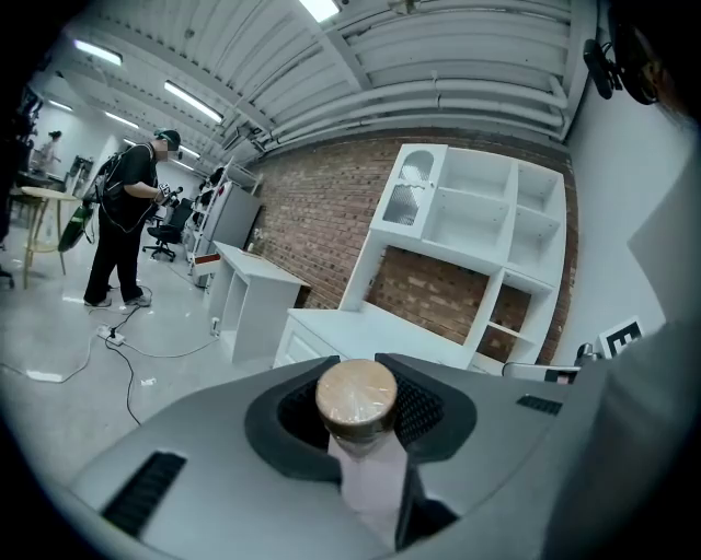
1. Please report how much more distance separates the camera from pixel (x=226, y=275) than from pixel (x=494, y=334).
75.2 cm.
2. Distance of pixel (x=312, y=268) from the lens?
151.5 cm.
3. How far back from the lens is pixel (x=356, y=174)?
145.2 cm.
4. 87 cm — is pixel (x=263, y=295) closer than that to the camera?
No.
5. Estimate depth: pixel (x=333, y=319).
75.1 cm.
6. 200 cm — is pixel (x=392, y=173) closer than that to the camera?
Yes.
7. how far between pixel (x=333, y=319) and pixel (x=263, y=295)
67.3 cm.
